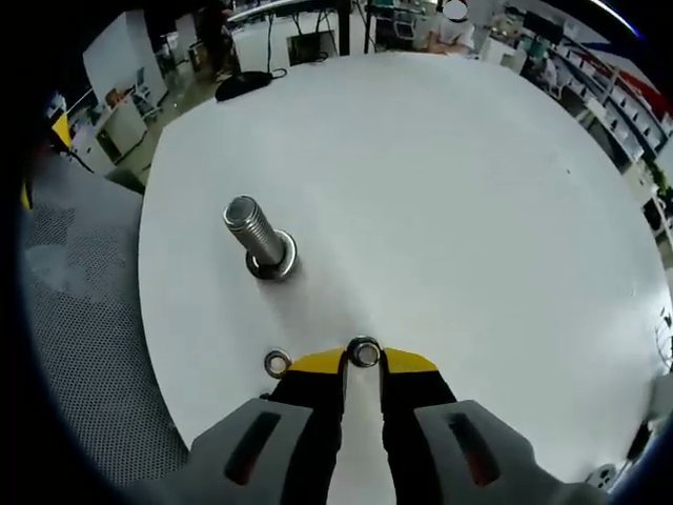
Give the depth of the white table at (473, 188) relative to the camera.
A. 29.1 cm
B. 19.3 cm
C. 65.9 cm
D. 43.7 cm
B
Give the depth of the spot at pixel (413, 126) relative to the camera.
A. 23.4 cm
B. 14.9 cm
A
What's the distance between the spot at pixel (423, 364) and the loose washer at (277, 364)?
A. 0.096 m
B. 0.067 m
A
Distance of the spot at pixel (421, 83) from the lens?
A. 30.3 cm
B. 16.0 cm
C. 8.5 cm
A
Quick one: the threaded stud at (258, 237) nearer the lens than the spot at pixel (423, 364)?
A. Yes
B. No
B
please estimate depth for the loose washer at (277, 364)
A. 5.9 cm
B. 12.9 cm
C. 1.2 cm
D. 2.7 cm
B
